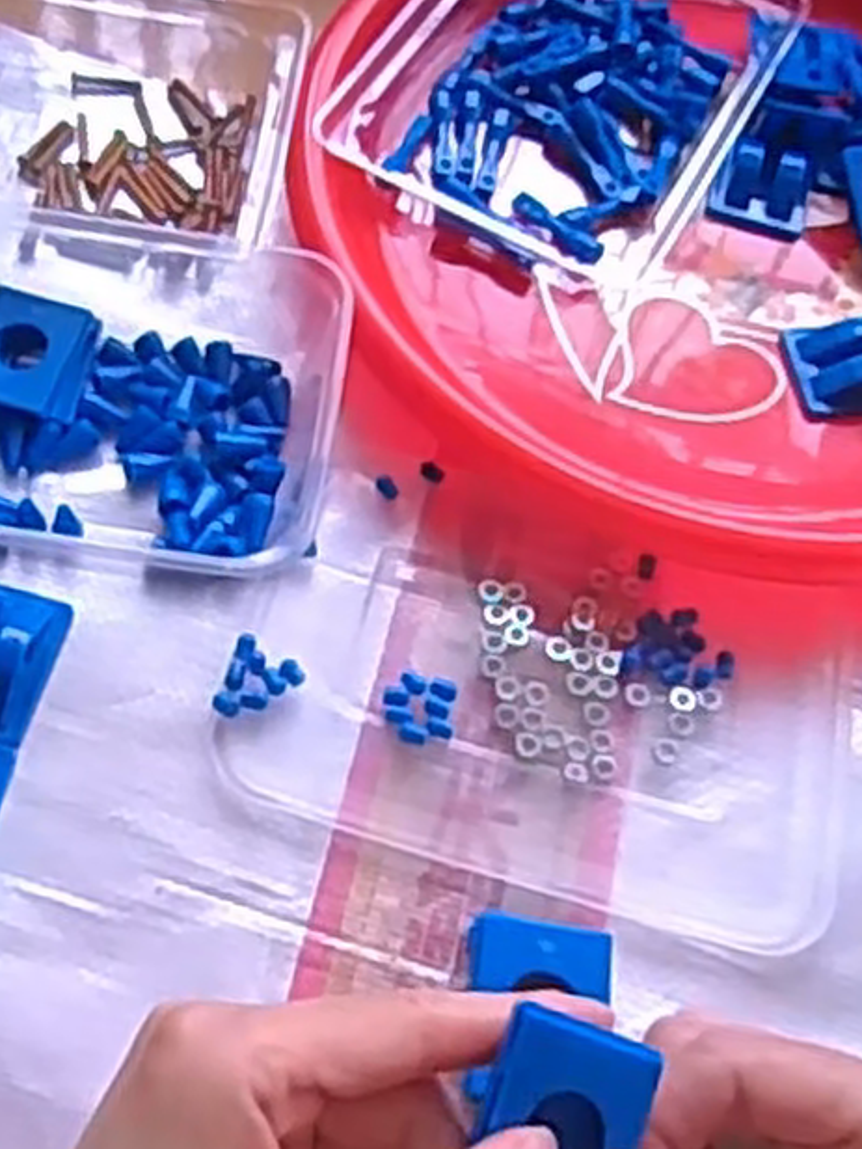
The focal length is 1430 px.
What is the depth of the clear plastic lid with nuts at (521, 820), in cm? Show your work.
Edge pixels: (216, 721), (838, 879)
Actual size ≈ 17.6 cm
Apparent size = √((838 - 216)² + (879 - 721)²) = 642 px
Depth = focal length × actual size / apparent size = 1430 × 17.6 / 642 = 39.2 cm
